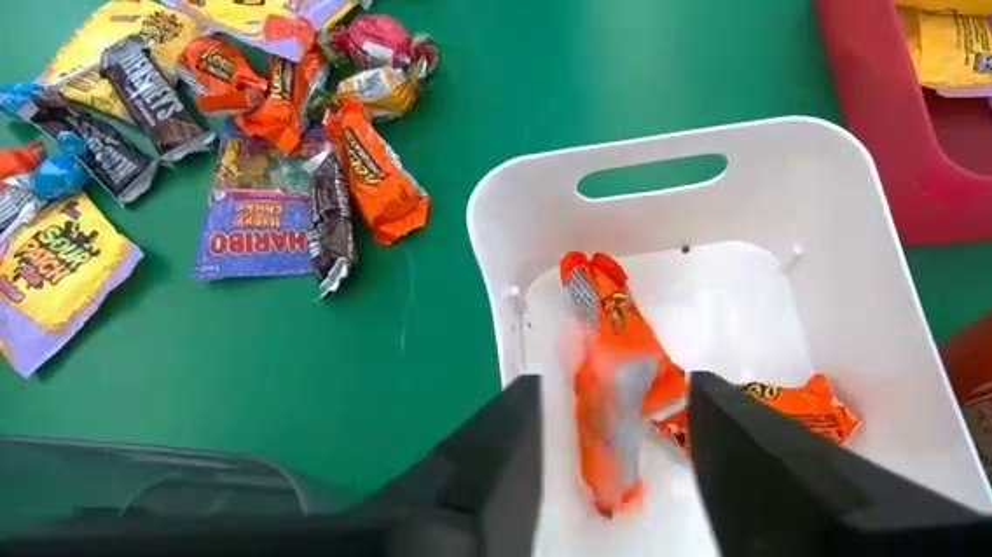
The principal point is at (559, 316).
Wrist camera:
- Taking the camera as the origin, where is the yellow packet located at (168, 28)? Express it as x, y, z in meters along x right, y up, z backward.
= (-0.233, 0.172, -0.338)
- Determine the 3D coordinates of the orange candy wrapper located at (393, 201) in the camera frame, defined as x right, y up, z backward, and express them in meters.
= (-0.077, 0.054, -0.271)
